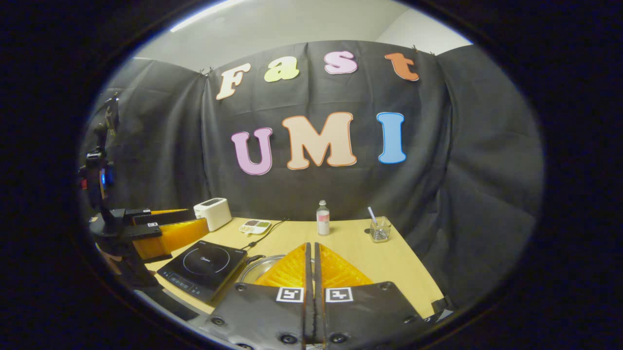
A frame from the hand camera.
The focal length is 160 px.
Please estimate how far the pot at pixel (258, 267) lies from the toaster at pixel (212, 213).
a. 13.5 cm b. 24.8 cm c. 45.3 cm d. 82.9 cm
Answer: c
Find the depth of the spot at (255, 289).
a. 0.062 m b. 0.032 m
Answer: a
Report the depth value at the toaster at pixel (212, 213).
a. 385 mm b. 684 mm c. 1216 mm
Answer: b
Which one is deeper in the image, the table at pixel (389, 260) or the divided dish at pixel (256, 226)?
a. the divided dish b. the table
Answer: a
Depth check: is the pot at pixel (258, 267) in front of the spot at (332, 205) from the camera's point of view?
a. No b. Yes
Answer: b
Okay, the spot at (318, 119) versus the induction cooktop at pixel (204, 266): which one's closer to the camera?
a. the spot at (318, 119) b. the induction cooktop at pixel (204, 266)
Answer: b
